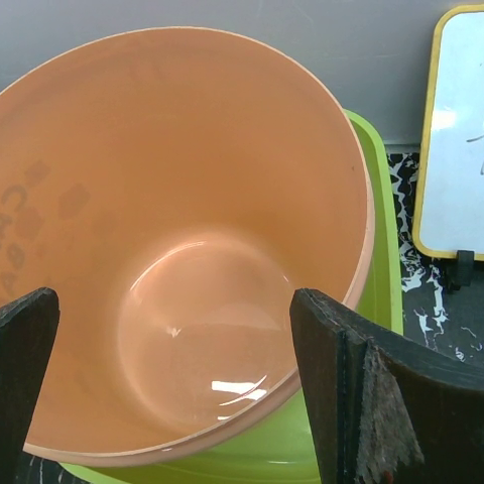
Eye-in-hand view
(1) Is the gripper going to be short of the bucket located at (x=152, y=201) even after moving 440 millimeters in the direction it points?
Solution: no
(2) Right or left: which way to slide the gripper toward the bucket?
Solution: left
